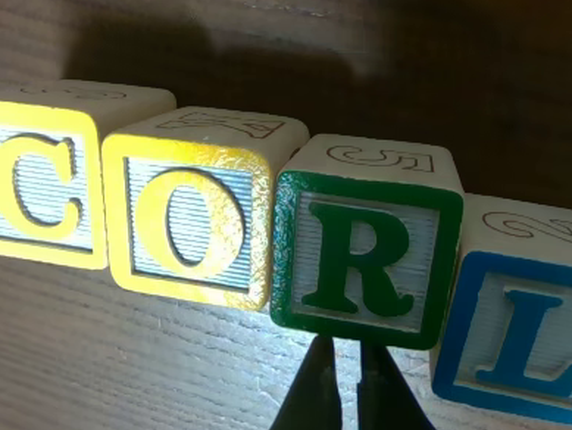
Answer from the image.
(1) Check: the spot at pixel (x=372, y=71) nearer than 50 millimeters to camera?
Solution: No
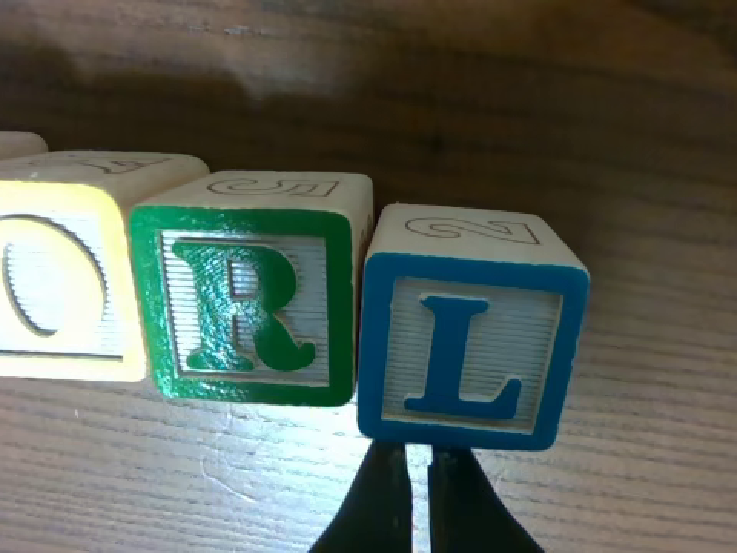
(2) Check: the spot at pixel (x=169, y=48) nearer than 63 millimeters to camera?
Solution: No
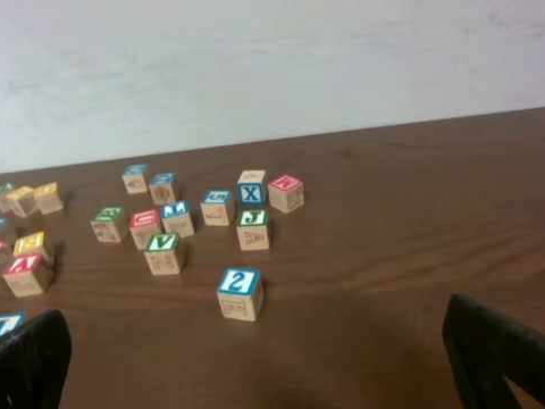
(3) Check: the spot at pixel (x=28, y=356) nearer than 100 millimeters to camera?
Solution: Yes
